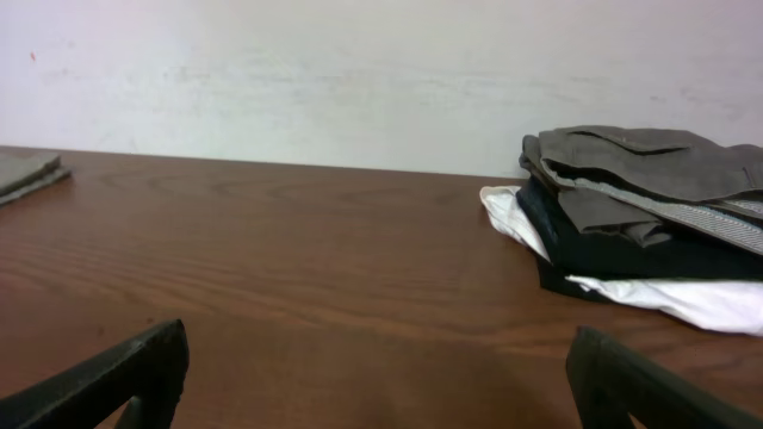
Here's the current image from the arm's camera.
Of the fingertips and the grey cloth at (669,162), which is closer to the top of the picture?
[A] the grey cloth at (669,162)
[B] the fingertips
A

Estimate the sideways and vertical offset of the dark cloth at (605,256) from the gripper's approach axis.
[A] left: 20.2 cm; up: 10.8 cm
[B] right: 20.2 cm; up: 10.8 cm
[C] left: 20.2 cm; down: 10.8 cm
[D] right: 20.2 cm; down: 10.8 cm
D

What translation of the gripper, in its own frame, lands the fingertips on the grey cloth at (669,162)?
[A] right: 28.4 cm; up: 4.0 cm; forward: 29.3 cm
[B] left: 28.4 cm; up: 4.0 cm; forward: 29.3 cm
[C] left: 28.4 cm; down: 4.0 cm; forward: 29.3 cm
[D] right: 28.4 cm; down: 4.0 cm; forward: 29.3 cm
D

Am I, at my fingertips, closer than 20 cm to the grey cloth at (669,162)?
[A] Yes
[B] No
B

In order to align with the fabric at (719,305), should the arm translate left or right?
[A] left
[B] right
B

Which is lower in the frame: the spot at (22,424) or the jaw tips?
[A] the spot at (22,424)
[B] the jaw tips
A

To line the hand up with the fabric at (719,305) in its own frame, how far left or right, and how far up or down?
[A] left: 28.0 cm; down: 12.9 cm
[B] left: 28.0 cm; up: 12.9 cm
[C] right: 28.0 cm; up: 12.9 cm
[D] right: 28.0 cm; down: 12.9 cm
D

